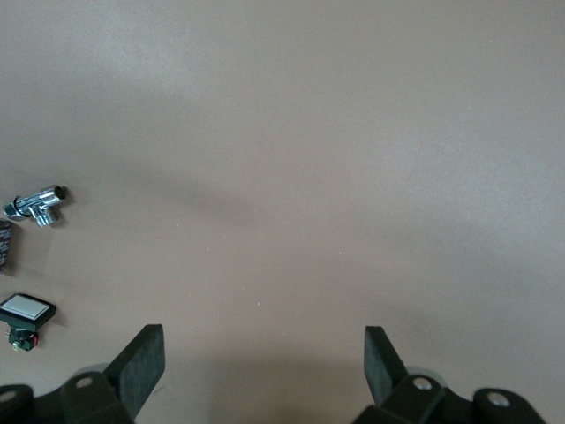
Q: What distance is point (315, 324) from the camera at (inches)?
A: 15.6 in, roughly.
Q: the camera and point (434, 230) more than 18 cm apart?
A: Yes
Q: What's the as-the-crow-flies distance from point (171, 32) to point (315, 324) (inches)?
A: Roughly 13.6 in.
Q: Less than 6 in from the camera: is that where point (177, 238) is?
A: No
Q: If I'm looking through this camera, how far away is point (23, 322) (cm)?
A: I'd estimate 37.3 cm.
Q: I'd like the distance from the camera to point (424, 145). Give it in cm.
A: Somewhere near 34.8 cm.
